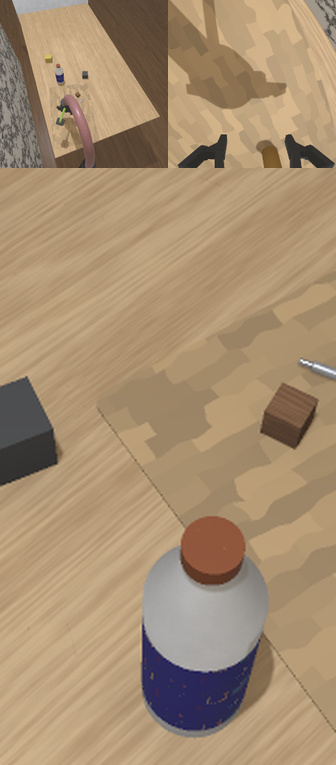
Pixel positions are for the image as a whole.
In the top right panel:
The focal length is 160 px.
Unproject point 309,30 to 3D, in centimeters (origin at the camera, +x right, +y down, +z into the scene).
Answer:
(8.2, -7.7, 20.7)

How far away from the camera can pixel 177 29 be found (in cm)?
19.4

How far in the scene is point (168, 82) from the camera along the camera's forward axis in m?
0.22

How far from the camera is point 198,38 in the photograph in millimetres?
201

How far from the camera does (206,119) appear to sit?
23.9cm

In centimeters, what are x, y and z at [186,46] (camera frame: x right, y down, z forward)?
(-9.0, -5.3, 20.3)

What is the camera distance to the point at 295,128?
0.25m

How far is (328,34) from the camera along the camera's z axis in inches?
25.80

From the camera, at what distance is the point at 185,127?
0.792 ft

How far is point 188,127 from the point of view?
242mm

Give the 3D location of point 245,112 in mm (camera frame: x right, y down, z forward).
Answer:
(-9, 44, 238)

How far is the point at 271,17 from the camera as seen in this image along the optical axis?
0.20 meters
